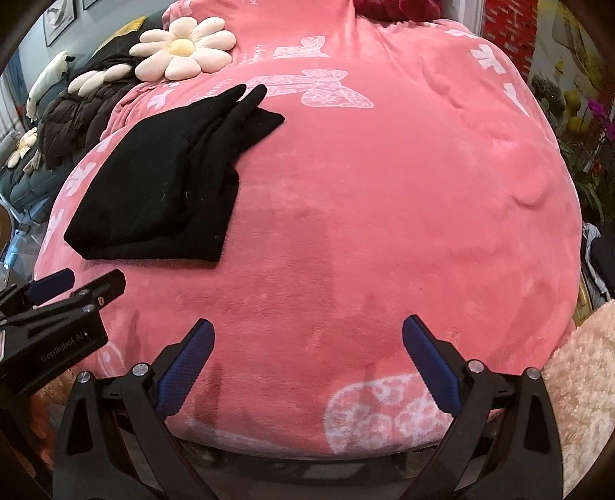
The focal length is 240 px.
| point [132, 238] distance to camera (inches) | 6.9 |
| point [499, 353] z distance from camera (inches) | 5.5 |
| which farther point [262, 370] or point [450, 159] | point [450, 159] |
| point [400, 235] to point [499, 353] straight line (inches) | 5.6 |
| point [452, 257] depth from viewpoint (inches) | 7.2 |
